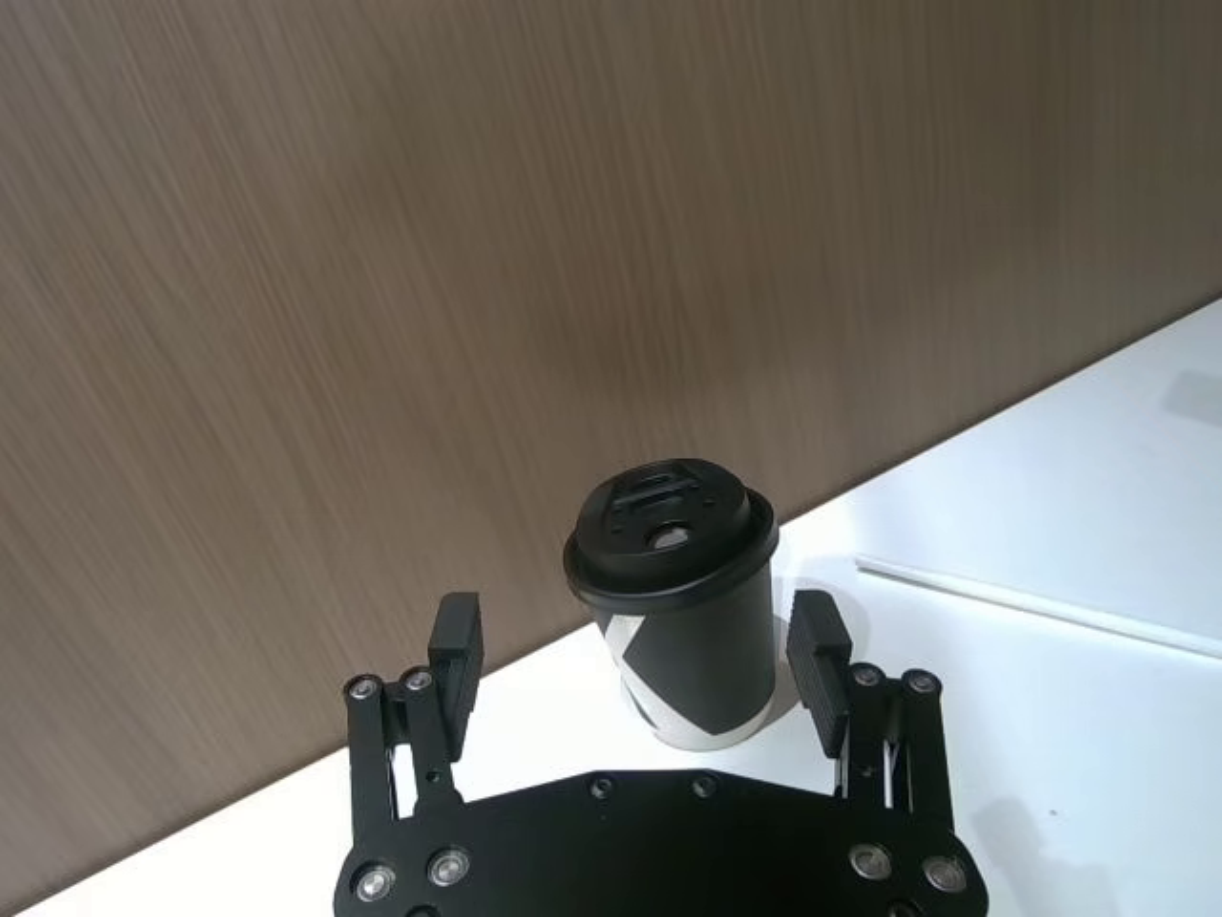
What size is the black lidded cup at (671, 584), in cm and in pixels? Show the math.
Actual size ~ 12.4 cm
Edge pixels: (671, 461), (671, 744)
Apparent size = 744 - 461 = 283 px
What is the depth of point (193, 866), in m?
0.35
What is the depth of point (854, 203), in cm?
42.6
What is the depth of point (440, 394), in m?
0.36
